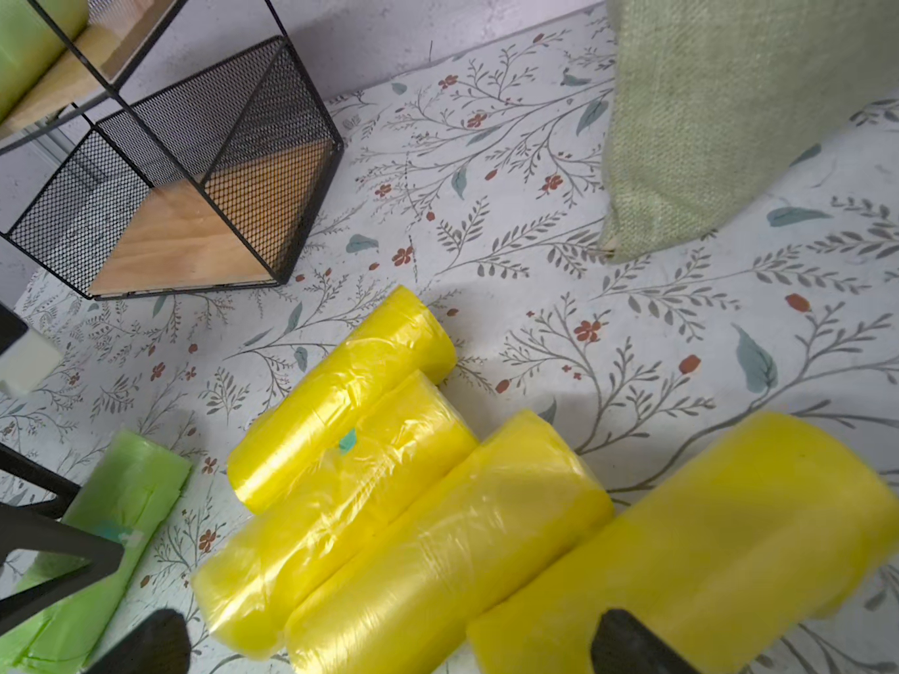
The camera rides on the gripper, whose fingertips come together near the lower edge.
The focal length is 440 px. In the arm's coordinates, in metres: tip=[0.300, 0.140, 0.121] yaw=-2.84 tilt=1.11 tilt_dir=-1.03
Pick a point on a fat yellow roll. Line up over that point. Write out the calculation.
Fat yellow roll: pixel (706, 546)
Spot straight below the gripper: (479, 661)
Error right in the image ~ 0.074 m
Error up in the image ~ 0.027 m
Image right, in the arm's axes = (cos(yaw), sin(yaw)) = (cos(-2.84), sin(-2.84)) = (-0.955, -0.297)
Image up, in the arm's axes = (-sin(yaw), cos(yaw)) = (0.297, -0.955)
Move = error right * image right + error up * image up = 0.074 * (-0.955, -0.297) + 0.027 * (0.297, -0.955) = (-0.063, -0.048) m
Target = tip + move = (0.300, 0.140) + (-0.063, -0.048) = (0.237, 0.092) m
Length of the move = sqrt((-0.063)**2 + (-0.048)**2) = 0.079 m
Already lined up (within 0.02 m)? 0.079 >= 0.02, so no
